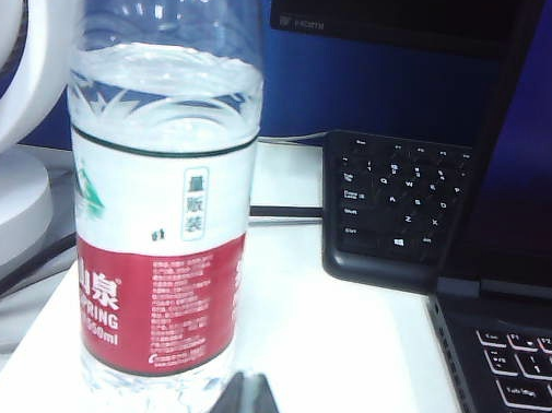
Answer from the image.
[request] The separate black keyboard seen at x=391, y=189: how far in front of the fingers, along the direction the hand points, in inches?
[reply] 9.9 in
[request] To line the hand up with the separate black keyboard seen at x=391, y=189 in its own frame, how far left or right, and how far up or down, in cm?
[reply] right 7.6 cm, then down 10.3 cm
